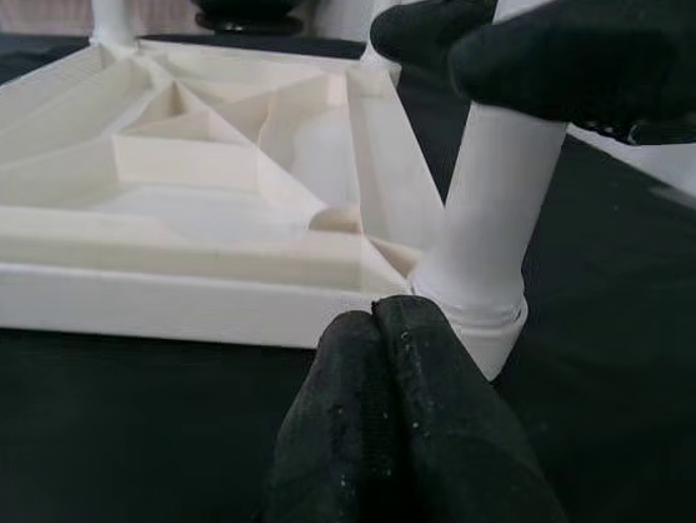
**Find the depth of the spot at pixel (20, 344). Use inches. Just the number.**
7.8

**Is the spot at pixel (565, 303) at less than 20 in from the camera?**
yes

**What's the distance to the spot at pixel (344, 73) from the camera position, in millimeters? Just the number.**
483

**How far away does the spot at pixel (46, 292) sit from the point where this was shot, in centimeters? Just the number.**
19.1

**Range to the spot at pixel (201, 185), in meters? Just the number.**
0.314

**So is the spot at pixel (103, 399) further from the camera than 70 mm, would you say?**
yes

